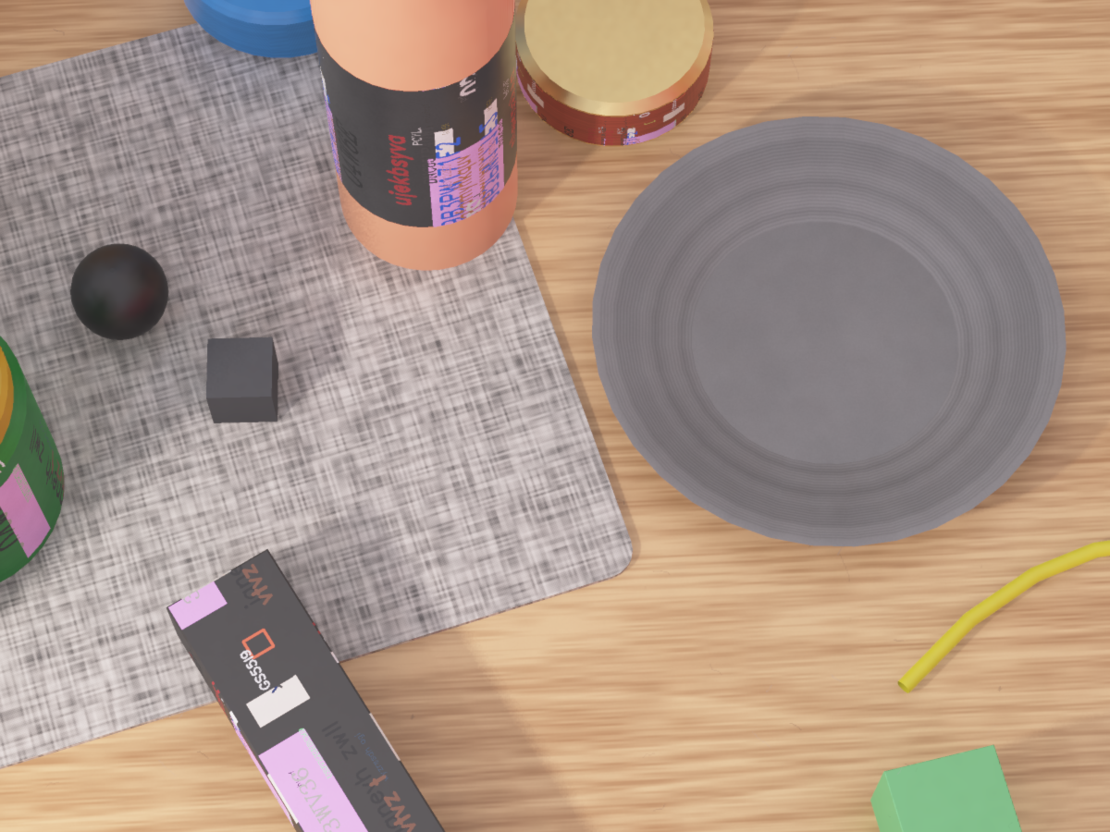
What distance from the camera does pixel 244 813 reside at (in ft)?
3.286

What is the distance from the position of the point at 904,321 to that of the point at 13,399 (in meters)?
0.369

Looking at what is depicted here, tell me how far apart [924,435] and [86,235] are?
36.2 cm

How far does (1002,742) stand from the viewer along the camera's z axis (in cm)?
101.5

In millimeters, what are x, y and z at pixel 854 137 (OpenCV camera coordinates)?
(127, -118, 1098)

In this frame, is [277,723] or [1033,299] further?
[1033,299]

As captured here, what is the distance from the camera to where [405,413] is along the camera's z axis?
41.90 inches

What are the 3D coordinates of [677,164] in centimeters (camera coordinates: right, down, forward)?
(5.2, -10.6, 109.0)

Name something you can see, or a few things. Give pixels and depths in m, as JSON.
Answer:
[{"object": "block", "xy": [242, 380], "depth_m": 1.041}, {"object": "plate", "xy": [829, 331], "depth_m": 1.079}]

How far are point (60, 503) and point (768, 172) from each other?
0.326 metres

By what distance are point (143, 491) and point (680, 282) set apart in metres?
0.238

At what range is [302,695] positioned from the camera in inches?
38.59

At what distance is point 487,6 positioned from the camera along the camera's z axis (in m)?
0.923

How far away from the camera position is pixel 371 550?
3.416 feet

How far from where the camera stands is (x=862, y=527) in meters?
1.030

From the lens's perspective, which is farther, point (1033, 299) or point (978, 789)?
point (1033, 299)

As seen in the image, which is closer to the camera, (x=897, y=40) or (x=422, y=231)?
(x=422, y=231)

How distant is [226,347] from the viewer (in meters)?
1.047
